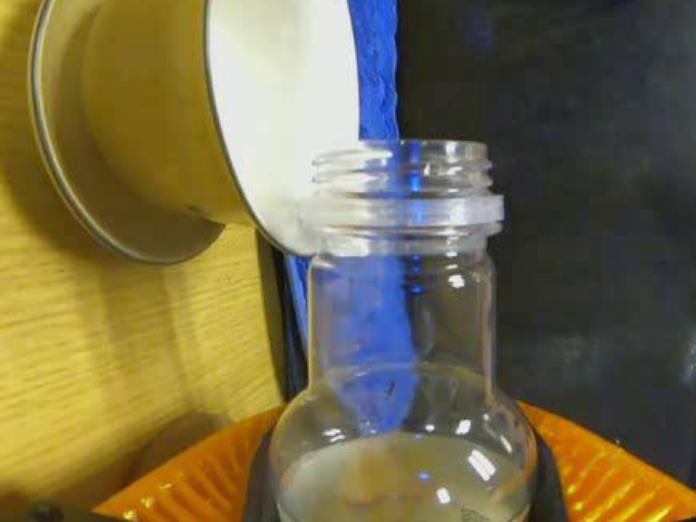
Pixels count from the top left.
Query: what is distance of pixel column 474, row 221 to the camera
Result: 0.093 m
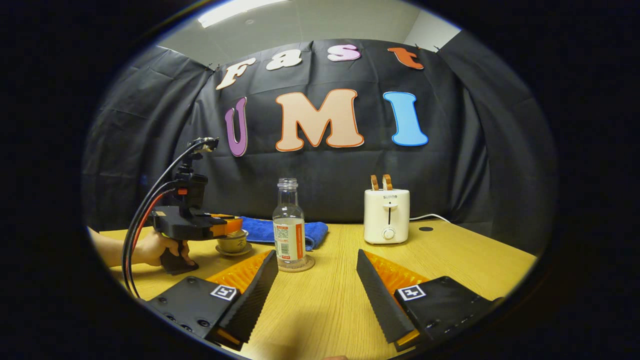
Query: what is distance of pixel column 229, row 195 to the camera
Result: 0.720 m
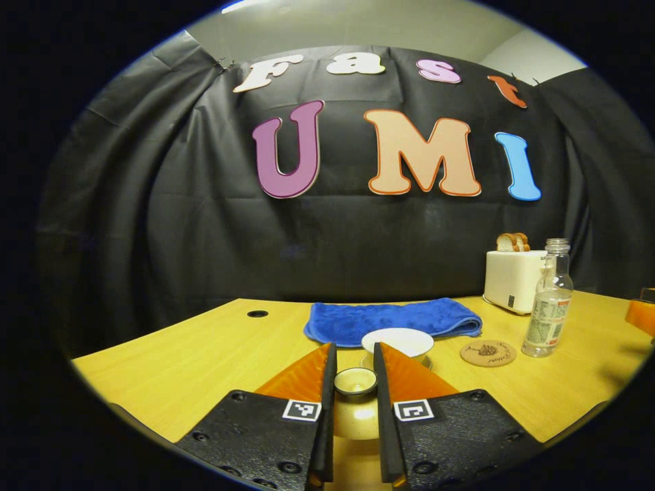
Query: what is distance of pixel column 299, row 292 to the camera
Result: 0.633 m
